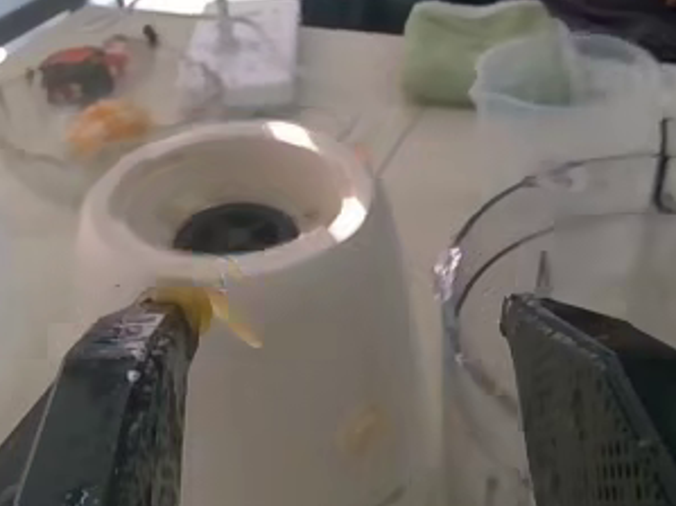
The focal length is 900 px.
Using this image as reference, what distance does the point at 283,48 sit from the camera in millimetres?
740

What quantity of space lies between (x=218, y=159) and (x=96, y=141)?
30.8 cm

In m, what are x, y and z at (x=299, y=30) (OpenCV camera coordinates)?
(-0.038, -0.209, 0.829)

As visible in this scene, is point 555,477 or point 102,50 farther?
point 102,50

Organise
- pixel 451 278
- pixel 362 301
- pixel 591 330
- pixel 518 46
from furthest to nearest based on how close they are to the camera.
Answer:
pixel 518 46, pixel 362 301, pixel 451 278, pixel 591 330

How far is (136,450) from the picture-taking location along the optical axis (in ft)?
0.228

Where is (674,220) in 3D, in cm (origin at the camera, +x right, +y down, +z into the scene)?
(10.1, -1.0, 27.7)

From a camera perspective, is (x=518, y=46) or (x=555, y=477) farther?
(x=518, y=46)

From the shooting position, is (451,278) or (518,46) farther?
(518,46)

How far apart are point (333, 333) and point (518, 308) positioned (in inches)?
7.72

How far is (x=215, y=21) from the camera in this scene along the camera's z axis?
0.755 meters

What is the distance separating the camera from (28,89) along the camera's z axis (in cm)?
72.6

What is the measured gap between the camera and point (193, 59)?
72.4 centimetres

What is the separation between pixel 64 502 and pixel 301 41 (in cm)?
77.9

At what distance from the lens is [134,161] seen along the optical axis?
339mm

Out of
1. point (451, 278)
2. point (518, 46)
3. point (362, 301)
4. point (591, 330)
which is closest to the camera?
point (591, 330)

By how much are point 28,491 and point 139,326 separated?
0.026 m

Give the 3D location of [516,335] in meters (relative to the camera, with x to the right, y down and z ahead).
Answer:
(0.020, 0.009, 0.104)

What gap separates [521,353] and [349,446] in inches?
8.90

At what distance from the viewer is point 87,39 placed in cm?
82.9

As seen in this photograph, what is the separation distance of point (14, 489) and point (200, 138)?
11.72 inches

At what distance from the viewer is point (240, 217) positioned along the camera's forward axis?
13.55 inches

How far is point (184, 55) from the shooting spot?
0.730 m
